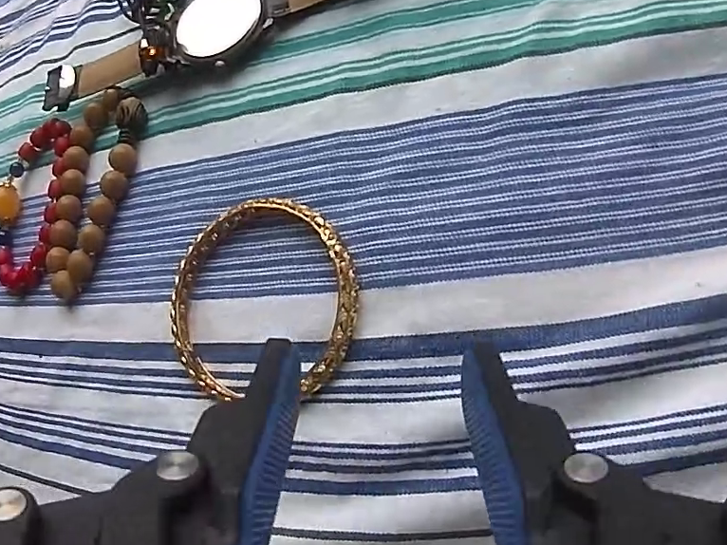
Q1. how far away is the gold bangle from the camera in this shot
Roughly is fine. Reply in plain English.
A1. Looking through the camera, the gold bangle is about 0.16 meters away.

